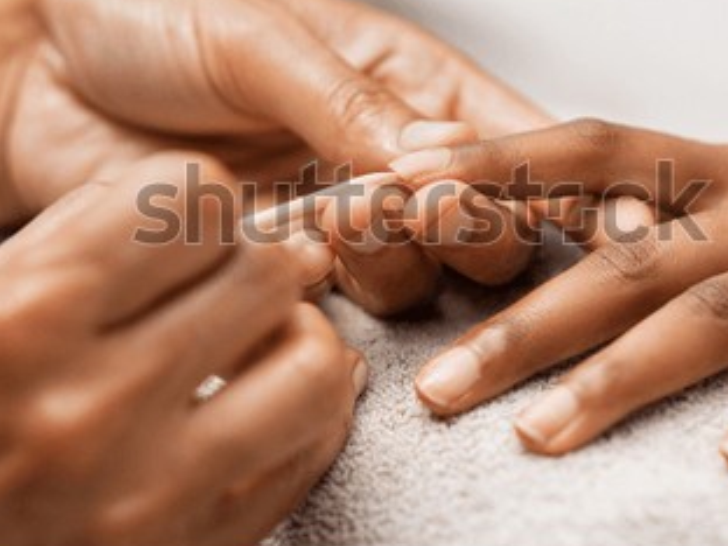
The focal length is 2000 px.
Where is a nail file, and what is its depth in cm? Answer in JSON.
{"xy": [313, 201], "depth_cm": 54.0}
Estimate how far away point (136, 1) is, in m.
0.669
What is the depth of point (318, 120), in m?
0.595
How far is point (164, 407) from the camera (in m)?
0.463
